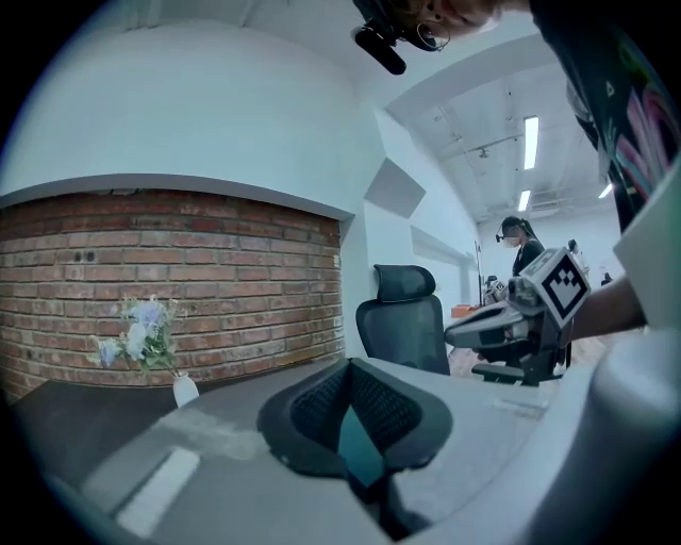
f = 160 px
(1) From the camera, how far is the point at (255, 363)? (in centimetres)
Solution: Its depth is about 51.9 cm.
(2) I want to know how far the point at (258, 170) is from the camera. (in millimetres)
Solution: About 452 mm from the camera.
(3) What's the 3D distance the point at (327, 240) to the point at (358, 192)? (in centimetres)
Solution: Around 27.3 cm, point to point.
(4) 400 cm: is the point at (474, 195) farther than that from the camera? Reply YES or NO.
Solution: NO
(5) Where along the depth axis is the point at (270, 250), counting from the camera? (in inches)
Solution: 23.6 in or so.
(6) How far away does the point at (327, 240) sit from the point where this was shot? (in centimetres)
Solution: Somewhere near 77.2 cm.
